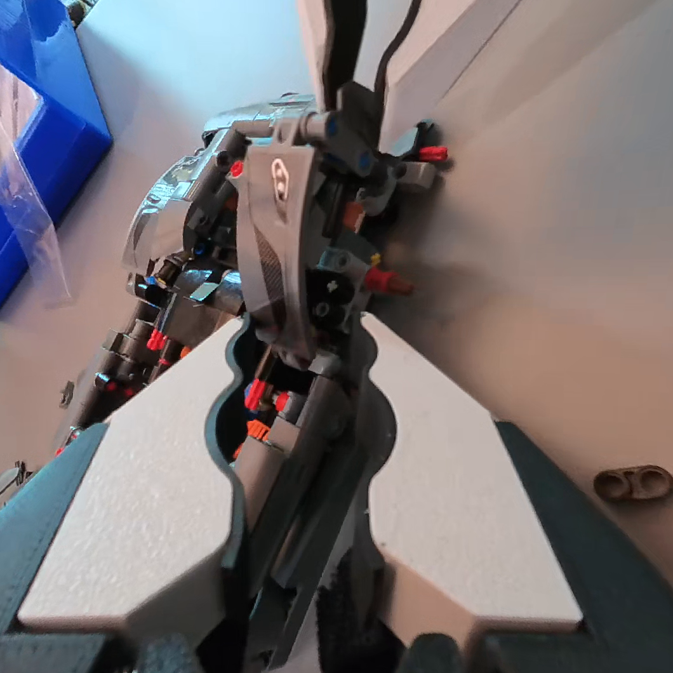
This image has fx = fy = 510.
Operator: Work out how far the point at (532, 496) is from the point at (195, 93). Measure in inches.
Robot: Roughly 12.0in in a straight line.
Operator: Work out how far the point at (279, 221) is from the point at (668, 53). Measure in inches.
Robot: Roughly 4.6in in a straight line.
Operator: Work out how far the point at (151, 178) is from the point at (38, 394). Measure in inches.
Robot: Roughly 6.2in in a straight line.
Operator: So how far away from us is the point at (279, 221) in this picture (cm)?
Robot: That's 13.1cm.
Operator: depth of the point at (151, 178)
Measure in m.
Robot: Estimated at 0.309m.
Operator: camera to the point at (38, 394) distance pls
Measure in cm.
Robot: 32.0cm, roughly.
